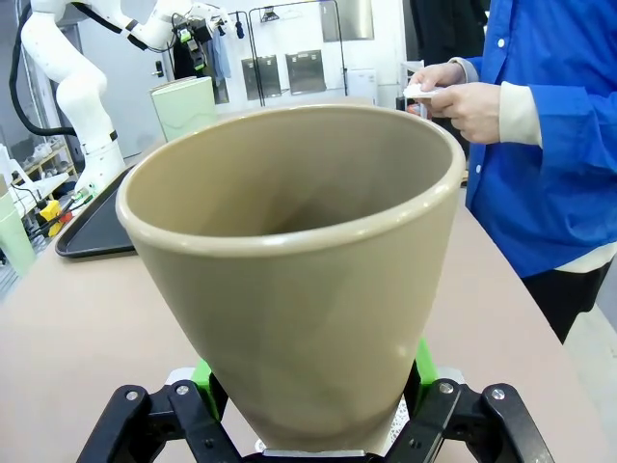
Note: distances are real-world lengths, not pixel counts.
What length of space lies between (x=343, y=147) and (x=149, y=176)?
0.062 meters

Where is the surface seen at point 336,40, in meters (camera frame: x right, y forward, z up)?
(0.269, 3.591, 2.307)

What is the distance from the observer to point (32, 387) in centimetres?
21.5

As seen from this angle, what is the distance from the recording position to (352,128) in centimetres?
10.9

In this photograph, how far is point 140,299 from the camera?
30.5 cm

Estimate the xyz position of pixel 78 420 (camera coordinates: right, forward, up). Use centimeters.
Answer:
(-17.3, 19.2, -13.2)

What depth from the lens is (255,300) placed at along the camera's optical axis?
61 mm

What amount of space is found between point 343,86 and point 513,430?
4288 millimetres

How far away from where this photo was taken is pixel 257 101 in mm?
3930

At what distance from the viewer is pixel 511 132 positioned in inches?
13.83

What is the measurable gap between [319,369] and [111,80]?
463.9 cm

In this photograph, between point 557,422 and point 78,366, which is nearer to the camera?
point 557,422

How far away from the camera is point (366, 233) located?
0.187ft

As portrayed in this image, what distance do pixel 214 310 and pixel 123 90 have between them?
457.0 cm

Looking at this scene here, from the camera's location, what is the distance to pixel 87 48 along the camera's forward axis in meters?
3.177

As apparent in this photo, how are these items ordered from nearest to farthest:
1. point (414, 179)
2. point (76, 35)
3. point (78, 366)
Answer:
point (414, 179) < point (78, 366) < point (76, 35)

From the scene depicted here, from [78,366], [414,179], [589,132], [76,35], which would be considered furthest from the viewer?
[76,35]

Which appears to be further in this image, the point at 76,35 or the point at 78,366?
the point at 76,35

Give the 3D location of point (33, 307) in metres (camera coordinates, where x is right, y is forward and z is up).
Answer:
(-0.326, 0.309, -0.077)

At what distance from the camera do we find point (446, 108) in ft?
1.336

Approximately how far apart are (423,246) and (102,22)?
114.5 centimetres

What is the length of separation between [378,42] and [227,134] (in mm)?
4264

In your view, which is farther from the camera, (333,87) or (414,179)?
(333,87)
